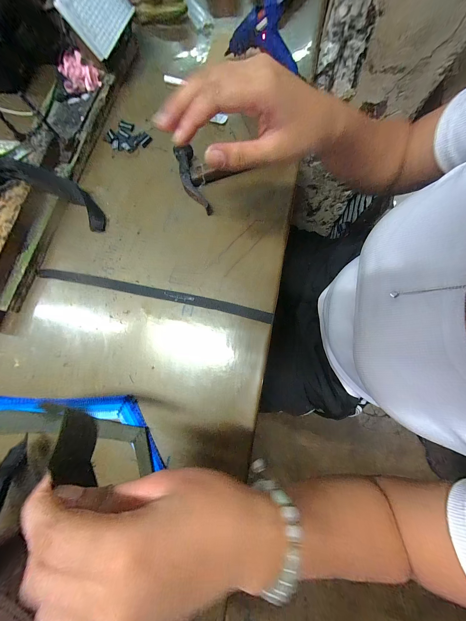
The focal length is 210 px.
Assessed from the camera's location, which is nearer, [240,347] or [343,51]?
[240,347]

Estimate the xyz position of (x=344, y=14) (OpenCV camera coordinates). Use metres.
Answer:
(0.178, -0.473, 0.335)

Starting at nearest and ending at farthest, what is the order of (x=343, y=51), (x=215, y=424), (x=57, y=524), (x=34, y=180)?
(x=57, y=524) → (x=215, y=424) → (x=34, y=180) → (x=343, y=51)

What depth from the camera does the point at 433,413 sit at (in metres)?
0.169

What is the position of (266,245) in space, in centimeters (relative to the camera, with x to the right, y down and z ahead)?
(5.4, -10.4, 33.4)

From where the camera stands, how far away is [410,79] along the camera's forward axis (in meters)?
0.356

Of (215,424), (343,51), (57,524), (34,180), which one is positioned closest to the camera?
(57,524)

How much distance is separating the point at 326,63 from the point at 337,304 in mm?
477

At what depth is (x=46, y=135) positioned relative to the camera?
1.102 feet

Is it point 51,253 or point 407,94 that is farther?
point 407,94

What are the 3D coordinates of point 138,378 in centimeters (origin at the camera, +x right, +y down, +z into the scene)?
(-13.6, 9.7, 30.0)

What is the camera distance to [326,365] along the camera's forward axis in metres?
0.391

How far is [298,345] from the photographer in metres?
0.408

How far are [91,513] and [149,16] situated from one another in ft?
2.551

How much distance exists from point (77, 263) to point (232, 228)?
256 millimetres

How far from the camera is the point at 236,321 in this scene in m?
0.311

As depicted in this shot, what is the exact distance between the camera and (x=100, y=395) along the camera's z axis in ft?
0.964

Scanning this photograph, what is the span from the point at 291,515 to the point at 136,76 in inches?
27.38

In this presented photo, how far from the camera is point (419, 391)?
0.174m

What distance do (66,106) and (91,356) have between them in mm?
453

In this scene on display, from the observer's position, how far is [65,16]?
1.039ft

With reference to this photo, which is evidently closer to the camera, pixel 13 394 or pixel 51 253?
pixel 13 394

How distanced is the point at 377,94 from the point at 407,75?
0.140 ft
